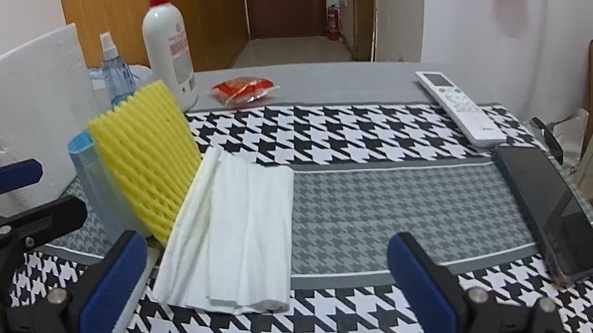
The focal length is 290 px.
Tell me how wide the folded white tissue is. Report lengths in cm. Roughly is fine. 7 centimetres
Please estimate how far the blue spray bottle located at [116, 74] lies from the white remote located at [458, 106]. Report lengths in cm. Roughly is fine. 47 centimetres
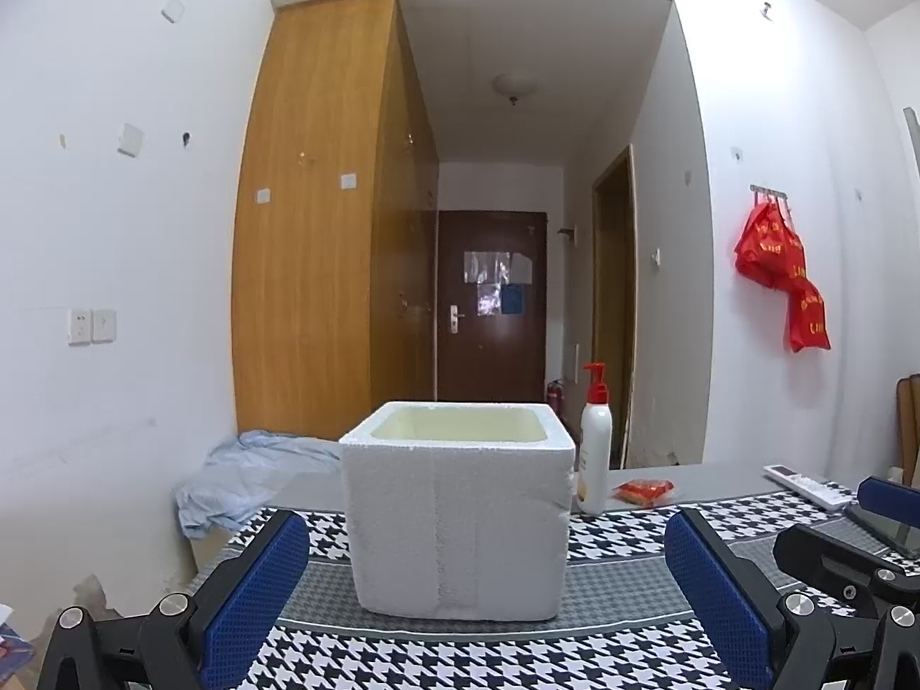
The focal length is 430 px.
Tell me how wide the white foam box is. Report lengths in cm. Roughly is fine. 17 centimetres
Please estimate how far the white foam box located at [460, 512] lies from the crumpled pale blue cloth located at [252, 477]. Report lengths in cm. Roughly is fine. 118 centimetres
